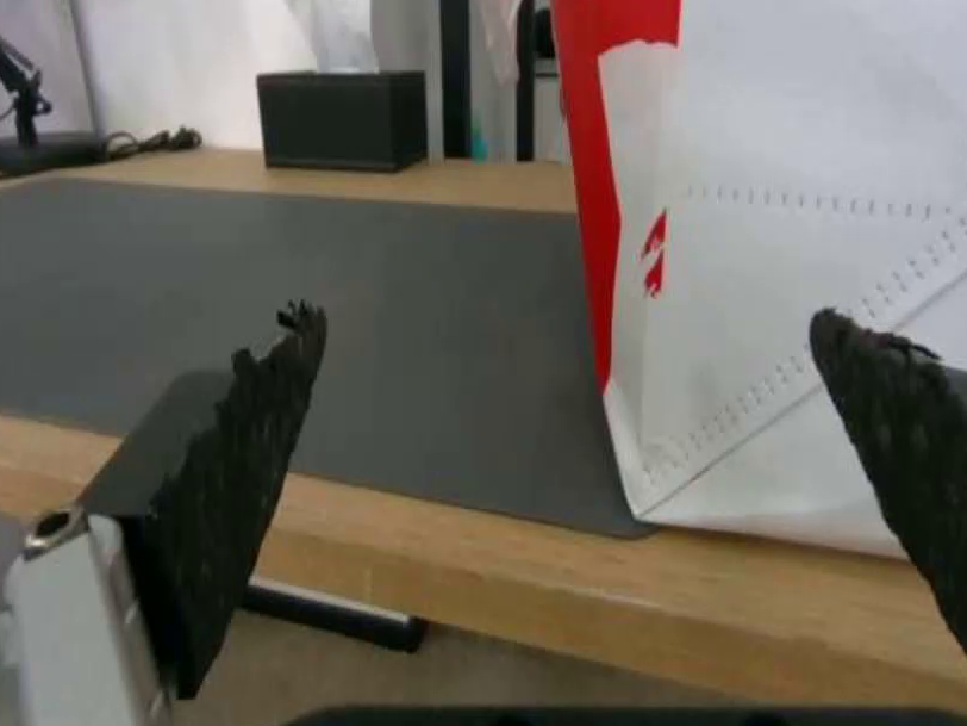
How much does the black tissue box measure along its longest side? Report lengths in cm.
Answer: 22.9 cm
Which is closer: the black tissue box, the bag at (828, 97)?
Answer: The bag
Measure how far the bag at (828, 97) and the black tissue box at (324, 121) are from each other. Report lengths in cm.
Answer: 72.0 cm
